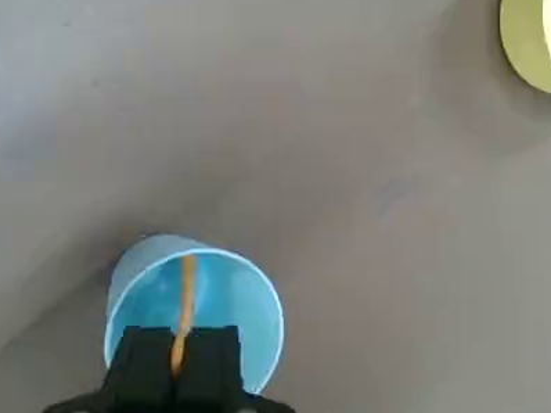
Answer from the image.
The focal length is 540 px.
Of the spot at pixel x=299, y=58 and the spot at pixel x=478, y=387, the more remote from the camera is the spot at pixel x=478, y=387.
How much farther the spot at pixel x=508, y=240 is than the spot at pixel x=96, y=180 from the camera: 4.3 in.
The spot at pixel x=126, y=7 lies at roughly 10.3 in from the camera.
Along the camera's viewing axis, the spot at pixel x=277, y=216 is 12.3 in out.
